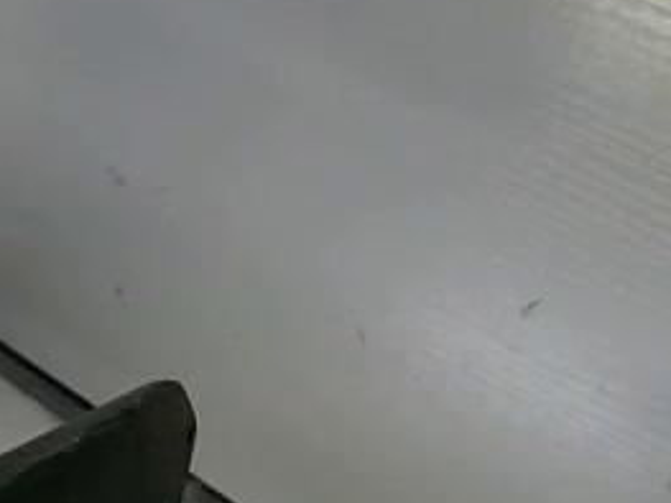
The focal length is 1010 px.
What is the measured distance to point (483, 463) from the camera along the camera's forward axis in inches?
11.26

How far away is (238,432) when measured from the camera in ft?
1.12

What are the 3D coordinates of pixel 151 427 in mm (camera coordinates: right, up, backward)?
(-24, -24, -140)

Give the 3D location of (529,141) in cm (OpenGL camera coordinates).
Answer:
(5.3, 3.0, -27.0)

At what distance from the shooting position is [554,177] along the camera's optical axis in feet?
0.87

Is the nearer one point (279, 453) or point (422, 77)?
point (422, 77)

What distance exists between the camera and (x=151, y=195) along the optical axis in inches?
14.10

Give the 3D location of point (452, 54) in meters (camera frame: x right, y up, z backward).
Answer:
(0.033, 0.055, -0.283)

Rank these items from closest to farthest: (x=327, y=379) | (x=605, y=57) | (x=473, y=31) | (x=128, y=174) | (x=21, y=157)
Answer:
(x=605, y=57)
(x=473, y=31)
(x=327, y=379)
(x=128, y=174)
(x=21, y=157)

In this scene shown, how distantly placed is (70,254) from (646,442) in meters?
0.23

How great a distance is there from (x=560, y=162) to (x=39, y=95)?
21.0 cm

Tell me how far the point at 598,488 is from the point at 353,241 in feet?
0.34

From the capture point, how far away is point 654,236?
250 mm

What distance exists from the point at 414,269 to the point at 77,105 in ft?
0.49

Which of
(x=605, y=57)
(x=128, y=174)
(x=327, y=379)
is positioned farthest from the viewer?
(x=128, y=174)

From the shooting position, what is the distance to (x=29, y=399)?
1.312 feet

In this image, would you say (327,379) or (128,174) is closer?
(327,379)

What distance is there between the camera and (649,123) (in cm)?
24.9

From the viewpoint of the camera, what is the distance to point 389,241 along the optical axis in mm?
300

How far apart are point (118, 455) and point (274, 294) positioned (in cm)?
19.9

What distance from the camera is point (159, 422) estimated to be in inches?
5.68
